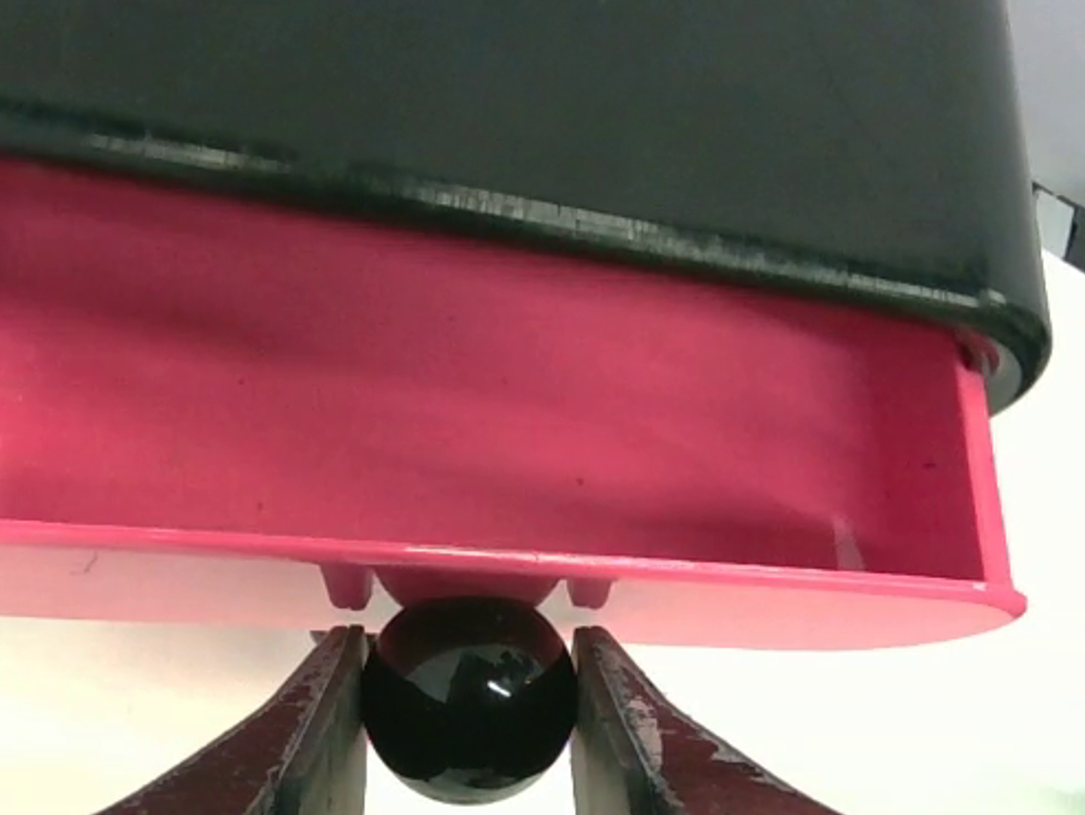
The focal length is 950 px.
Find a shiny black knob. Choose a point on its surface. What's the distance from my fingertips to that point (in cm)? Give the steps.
Where the fingertips would meet: pixel (472, 647), depth ≈ 14.9 cm
Shiny black knob: pixel (466, 684), depth ≈ 12.6 cm
Ahead = object depth − fingertip depth = 12.6 − 14.9 = -2.3 cm
Right of the fingertips ≈ -0.1 cm
Down from the fingertips ≈ 0.2 cm
Total distance = √(ahead² + right² + down²) = √((-2.3)² + (-0.1)² + 0.2²) = 2.3 cm
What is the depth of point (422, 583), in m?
0.133
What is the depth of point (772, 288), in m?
0.133
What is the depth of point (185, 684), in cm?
27.1
